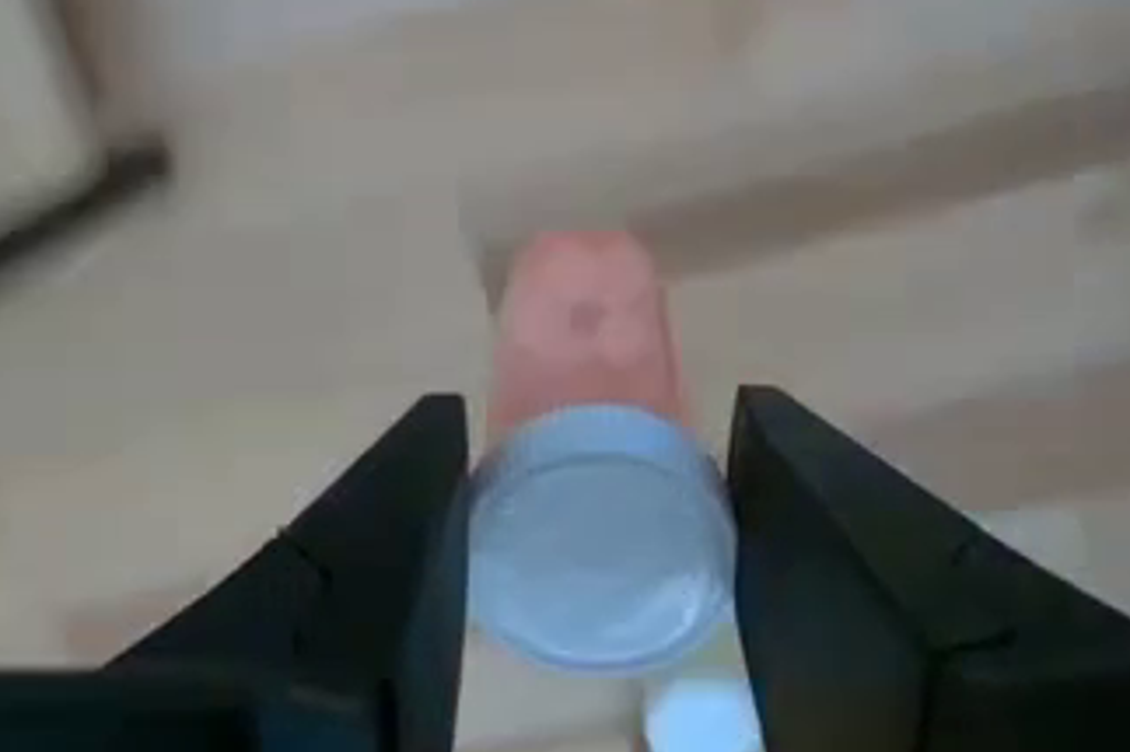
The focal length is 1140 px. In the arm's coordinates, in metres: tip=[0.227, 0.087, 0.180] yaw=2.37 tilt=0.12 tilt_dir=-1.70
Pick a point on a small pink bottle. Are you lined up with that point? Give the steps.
Small pink bottle: at (589, 487)
Going straight down, the gripper lands at: (578, 445)
Error right in the picture ≈ 0.001 m
Error up in the picture ≈ 0.002 m
Picture right, in the arm's axes = (cos(yaw), sin(yaw)) = (cos(2.37), sin(2.37)) = (-0.717, 0.697)
Picture up, in the arm's axes = (-sin(yaw), cos(yaw)) = (-0.697, -0.717)
Move = error right · picture right + error up · picture up = 0.001 · (-0.717, 0.697) + 0.002 · (-0.697, -0.717) = (-0.002, -0.001) m
New position = tip + move = (0.227, 0.087) + (-0.002, -0.001) = (0.225, 0.086) m
Length of the move = √((-0.002)² + (-0.001)²) = 0.002 m
Lined up (within 0.02 m)? 0.002 < 0.02, so yes
